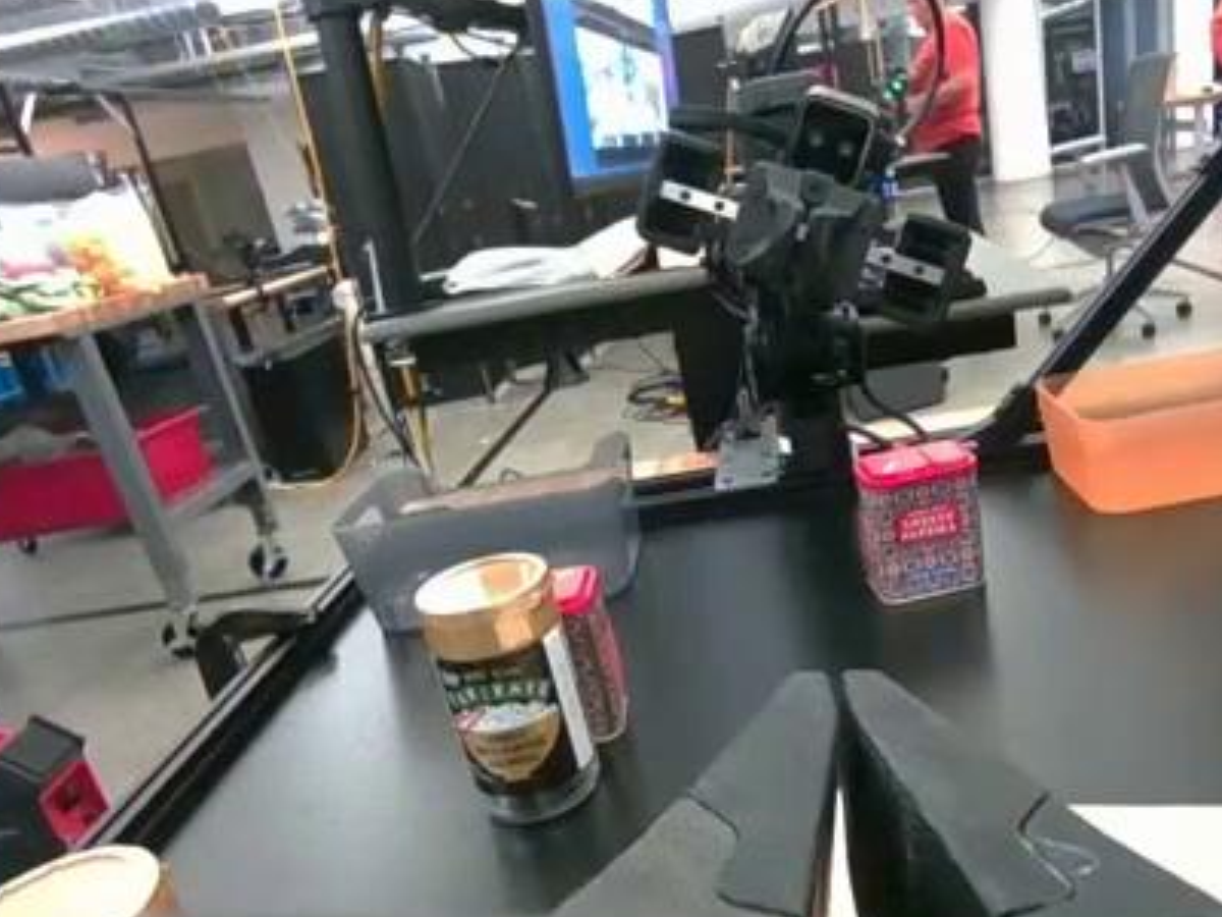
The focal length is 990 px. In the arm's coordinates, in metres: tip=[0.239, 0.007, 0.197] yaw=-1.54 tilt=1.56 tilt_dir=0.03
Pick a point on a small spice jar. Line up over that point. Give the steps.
Small spice jar: pixel (496, 637)
Going straight down, the gripper lands: below the image
Gap right in the image ≈ -0.135 m
Gap up in the image ≈ 0.280 m
Image right, in the arm's axes = (cos(yaw), sin(yaw)) = (cos(-1.54), sin(-1.54)) = (0.031, -1.000)
Image up, in the arm's axes = (-sin(yaw), cos(yaw)) = (1.000, 0.031)
Move = gap right × image right + gap up × image up = -0.135 × (0.031, -1.000) + 0.280 × (1.000, 0.031) = (0.276, 0.144) m
Goal = tip + move = (0.239, 0.007) + (0.276, 0.144) = (0.515, 0.151) m
Length of the move = √(0.276² + 0.144²) = 0.311 m
Lined up to begin with (within 0.02 m)? 0.311 ≥ 0.02, so no
